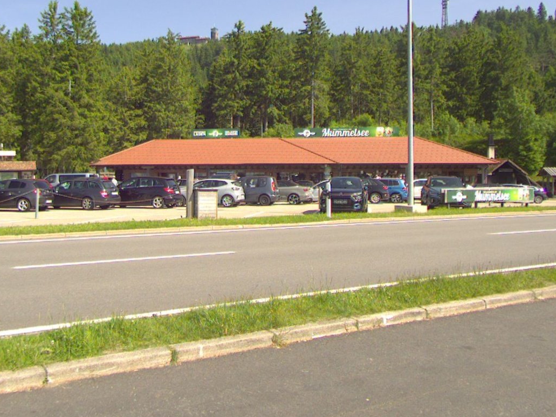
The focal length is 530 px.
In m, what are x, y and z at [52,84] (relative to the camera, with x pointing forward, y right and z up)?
(54.57, -24.77, 13.00)

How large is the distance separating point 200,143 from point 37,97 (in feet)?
62.1

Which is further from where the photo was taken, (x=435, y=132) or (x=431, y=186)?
(x=435, y=132)

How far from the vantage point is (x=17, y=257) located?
8.33 metres

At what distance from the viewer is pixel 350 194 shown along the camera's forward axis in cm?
2079

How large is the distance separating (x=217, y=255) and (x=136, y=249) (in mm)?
1636

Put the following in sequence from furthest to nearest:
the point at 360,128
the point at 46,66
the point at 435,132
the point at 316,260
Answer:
the point at 435,132 > the point at 360,128 > the point at 46,66 > the point at 316,260

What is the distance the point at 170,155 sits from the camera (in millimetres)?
55122

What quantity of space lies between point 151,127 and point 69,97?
2198 cm

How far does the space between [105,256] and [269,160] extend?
46182 millimetres

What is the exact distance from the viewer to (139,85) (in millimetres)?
74591

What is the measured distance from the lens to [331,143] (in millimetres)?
57620

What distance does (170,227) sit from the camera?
13.3m

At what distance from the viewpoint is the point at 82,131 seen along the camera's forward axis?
5612cm

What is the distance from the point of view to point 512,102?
6167 centimetres

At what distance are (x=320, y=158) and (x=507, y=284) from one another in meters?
46.6

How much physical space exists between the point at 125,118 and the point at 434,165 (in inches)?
1670

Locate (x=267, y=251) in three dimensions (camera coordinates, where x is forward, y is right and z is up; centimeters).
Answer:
(999, -22, -75)

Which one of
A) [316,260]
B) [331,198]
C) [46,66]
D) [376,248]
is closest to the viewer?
[316,260]

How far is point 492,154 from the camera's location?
206ft

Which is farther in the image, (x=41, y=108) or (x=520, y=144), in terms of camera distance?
(x=520, y=144)

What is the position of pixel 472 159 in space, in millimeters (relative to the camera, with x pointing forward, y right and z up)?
(55195, 18396, 4712)

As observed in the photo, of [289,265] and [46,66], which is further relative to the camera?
[46,66]
